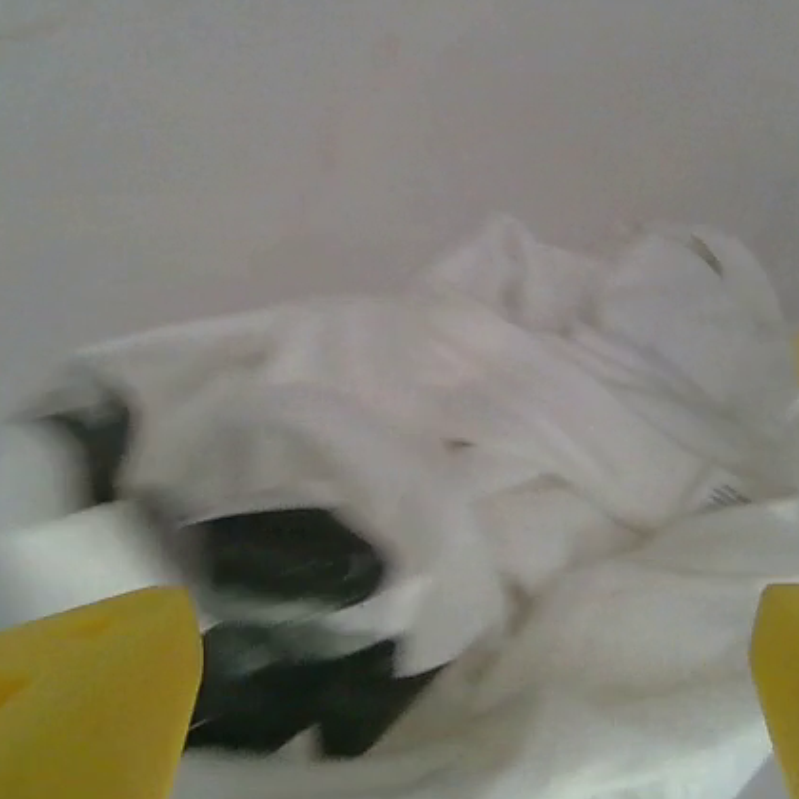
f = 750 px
Depth estimate for the cloth @ (539, 461), please.
a) 111 millimetres
b) 27 millimetres
c) 226 millimetres
d) 55 millimetres
Answer: c)
Left or right: which way must the jaws travel to line up with the small printed label @ (720, 495)?
a) left
b) right
Answer: b)
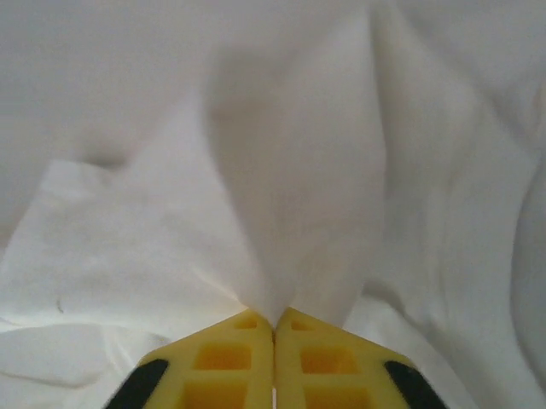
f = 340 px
Depth estimate for the t-shirt @ (299, 214), please.
a) 156 millimetres
b) 232 millimetres
Answer: a)
Left or right: which way must the jaws travel to line up with the t-shirt @ (299, 214)?
a) right
b) left
Answer: a)
